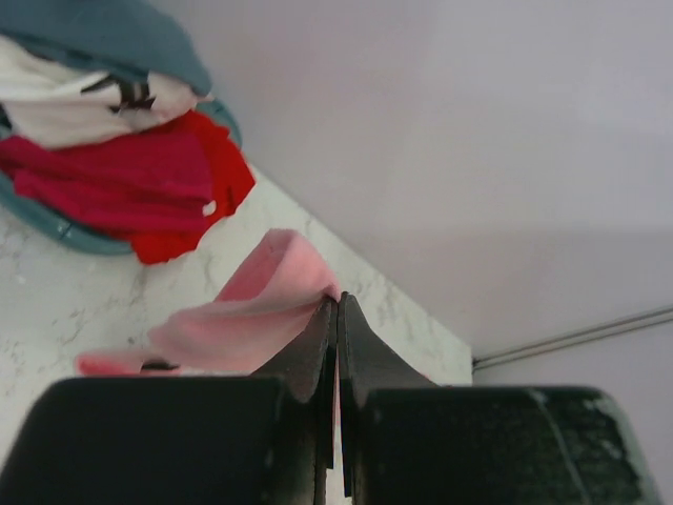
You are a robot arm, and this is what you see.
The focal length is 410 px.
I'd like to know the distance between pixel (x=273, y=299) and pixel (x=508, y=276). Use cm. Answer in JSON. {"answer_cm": 85.9}
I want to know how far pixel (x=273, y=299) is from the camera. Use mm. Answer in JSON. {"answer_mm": 166}
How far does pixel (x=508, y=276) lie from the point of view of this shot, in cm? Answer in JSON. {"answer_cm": 92.5}
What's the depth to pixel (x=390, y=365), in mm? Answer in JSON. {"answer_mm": 85}
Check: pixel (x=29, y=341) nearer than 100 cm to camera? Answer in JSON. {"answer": true}
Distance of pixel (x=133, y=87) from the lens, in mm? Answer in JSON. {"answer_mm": 473}
